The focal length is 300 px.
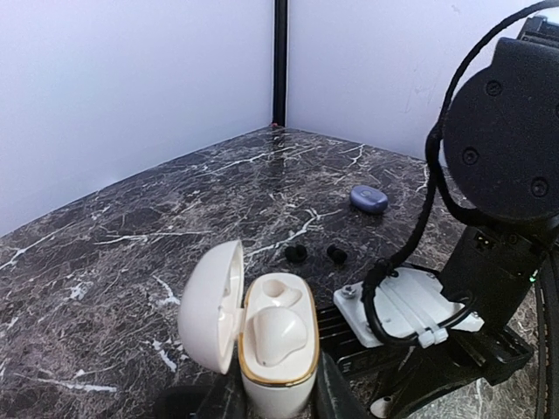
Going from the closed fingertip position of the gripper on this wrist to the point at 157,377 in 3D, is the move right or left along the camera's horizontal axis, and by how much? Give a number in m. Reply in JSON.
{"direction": "left", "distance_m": 0.097}

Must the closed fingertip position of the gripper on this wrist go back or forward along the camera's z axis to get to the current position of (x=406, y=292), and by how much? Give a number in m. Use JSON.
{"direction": "forward", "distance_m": 0.038}

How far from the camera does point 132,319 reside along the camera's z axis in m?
0.260

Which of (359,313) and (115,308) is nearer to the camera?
(359,313)

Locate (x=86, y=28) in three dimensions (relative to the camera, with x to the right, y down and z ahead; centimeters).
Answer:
(-33.6, -33.1, 40.1)

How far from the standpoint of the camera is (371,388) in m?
0.203

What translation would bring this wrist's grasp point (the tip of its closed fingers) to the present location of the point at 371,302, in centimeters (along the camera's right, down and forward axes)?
(3.9, -1.6, 2.3)

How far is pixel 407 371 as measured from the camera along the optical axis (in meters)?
0.156

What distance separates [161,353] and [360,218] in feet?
1.051

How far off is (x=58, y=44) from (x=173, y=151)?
1.184 feet

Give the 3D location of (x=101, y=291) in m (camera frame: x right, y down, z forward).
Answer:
(-0.190, 0.089, 0.289)

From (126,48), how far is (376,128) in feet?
2.151

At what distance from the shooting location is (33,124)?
1.270 feet

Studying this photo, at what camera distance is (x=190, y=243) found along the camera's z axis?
0.372 meters

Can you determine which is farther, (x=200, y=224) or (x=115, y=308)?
(x=200, y=224)

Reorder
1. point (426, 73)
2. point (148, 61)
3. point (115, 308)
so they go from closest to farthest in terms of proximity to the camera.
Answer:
point (115, 308)
point (148, 61)
point (426, 73)

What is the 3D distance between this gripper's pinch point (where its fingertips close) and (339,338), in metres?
0.038

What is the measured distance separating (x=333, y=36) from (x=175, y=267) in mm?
744

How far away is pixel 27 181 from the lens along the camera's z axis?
15.98 inches

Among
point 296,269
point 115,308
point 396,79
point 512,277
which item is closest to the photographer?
point 512,277

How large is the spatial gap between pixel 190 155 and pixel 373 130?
0.495 m

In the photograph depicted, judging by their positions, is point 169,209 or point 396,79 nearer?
point 169,209

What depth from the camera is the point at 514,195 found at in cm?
7.3

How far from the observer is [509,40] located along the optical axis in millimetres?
73

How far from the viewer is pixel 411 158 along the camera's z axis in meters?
0.665

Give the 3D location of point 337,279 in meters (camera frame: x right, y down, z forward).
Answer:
(0.071, 0.076, 0.318)

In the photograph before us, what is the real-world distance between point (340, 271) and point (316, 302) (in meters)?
0.056
